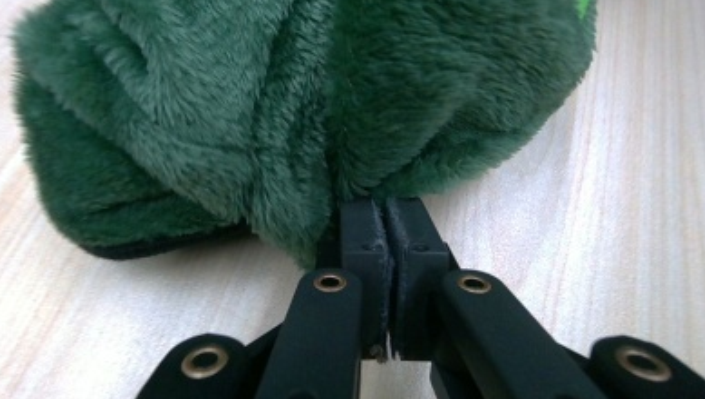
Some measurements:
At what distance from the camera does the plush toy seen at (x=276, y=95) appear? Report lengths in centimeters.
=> 7.9 cm.
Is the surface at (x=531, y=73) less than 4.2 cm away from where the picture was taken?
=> Nope.
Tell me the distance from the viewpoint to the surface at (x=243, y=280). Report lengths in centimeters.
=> 11.4 cm.
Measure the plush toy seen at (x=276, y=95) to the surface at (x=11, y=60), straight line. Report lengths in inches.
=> 5.1 in.
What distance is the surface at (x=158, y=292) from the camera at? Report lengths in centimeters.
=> 11.1 cm.
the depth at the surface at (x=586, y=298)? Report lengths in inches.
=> 4.6 in.
